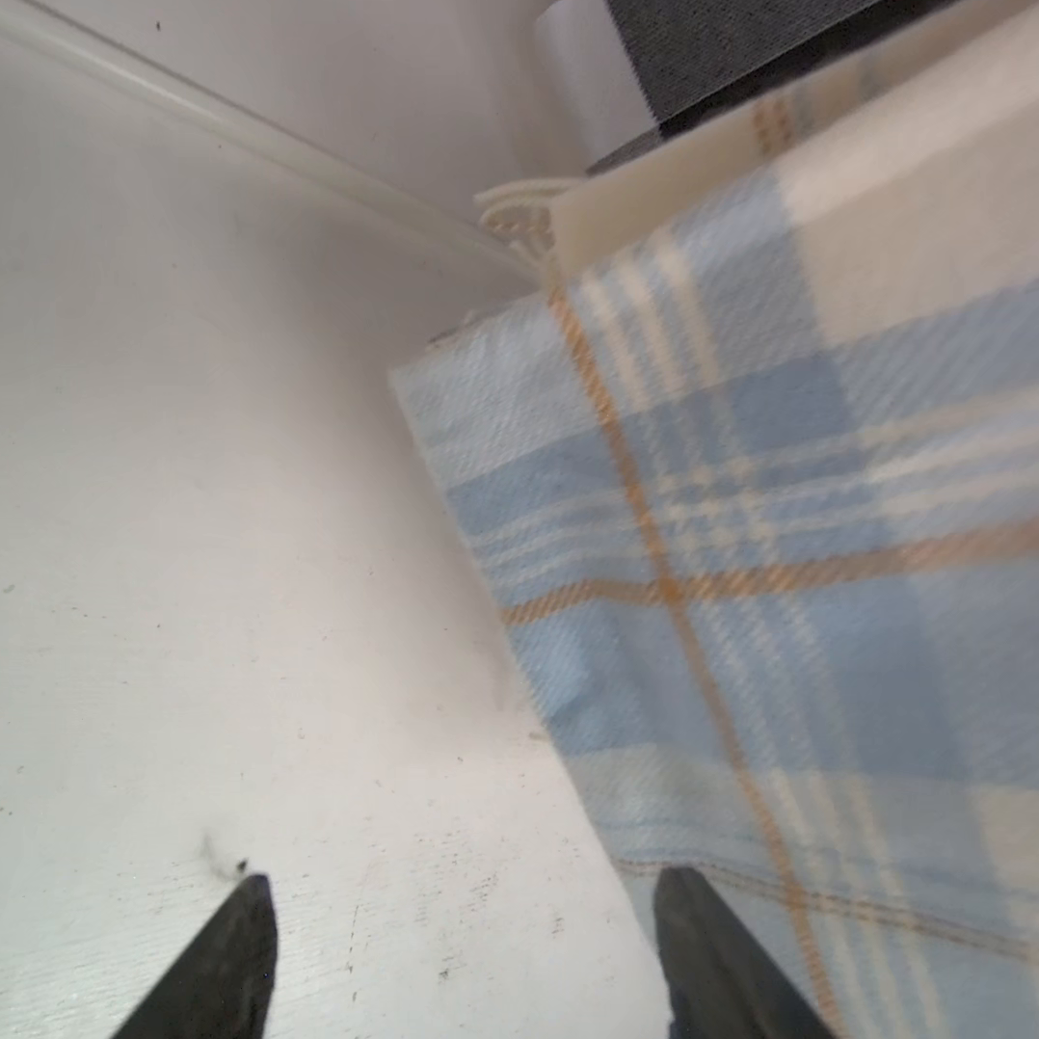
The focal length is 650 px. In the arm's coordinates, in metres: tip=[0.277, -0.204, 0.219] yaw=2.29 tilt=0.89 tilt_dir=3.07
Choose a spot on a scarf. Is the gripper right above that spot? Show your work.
Scarf: at (966, 562)
Going straight down, the gripper lands at: (127, 721)
Gap right in the image ≈ 0.069 m
Gap up in the image ≈ 0.047 m
Image right, in the arm's axes = (cos(yaw), sin(yaw)) = (cos(2.29), sin(2.29)) = (-0.659, 0.752)
Image up, in the arm's axes = (-sin(yaw), cos(yaw)) = (-0.752, -0.659)
Move = gap right · image right + gap up · image up = 0.069 · (-0.659, 0.752) + 0.047 · (-0.752, -0.659) = (-0.081, 0.021) m
New position = tip + move = (0.277, -0.204) + (-0.081, 0.021) = (0.196, -0.183) m
Length of the move = √((-0.081)² + 0.021²) = 0.084 m
Lined up (within 0.02 m)? 0.084 ≥ 0.02, so no
